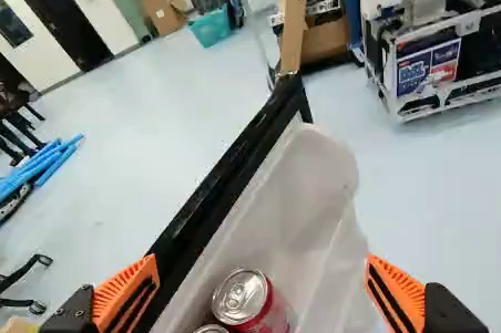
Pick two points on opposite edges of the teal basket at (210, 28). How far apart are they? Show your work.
Real span ≈ 49.7 cm
Endpoints: (195, 36), (228, 20)
Apparent span = √((228 − 195)² + (36 − 20)²) = 37 px
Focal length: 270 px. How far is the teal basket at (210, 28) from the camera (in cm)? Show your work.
Distance from the camera = focal length × real span ÷ apparent span = 270 × 49.7 ÷ 37 = 362.7 cm
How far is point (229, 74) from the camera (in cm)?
274.8
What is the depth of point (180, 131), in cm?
230.6
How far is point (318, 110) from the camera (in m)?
1.744
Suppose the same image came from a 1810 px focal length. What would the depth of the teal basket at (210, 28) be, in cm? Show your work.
Distance from the camera = focal length × real span ÷ apparent span = 1810 × 49.7 ÷ 37 = 2431.3 cm
